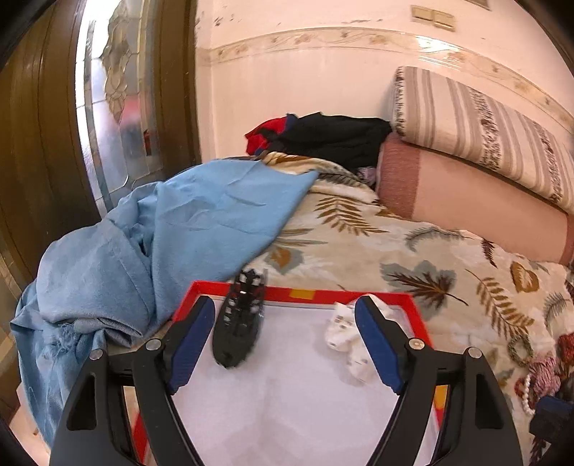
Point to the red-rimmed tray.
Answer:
[359,294]

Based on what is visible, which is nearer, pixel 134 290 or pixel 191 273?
pixel 134 290

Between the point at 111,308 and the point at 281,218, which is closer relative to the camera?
the point at 111,308

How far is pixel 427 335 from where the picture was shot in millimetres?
183

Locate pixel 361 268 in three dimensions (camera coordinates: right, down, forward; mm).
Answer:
(112, 54, 319)

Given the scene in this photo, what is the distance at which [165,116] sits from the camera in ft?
2.543

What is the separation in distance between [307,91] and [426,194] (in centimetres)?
59.6

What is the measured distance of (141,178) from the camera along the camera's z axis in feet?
2.570

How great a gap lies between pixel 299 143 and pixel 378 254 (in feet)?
1.519

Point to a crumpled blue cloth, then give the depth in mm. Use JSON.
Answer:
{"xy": [161, 244], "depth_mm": 286}

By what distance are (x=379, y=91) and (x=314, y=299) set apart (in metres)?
0.760

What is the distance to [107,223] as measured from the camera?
33.6cm

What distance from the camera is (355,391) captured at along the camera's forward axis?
6.26 inches

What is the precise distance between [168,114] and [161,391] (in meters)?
1.063

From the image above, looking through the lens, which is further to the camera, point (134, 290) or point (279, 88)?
point (279, 88)

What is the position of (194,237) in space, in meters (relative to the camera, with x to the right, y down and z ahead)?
(-0.147, 0.006, 0.332)

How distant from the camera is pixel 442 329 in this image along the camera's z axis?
21.2cm

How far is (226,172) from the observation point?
546 millimetres

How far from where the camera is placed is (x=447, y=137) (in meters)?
0.376
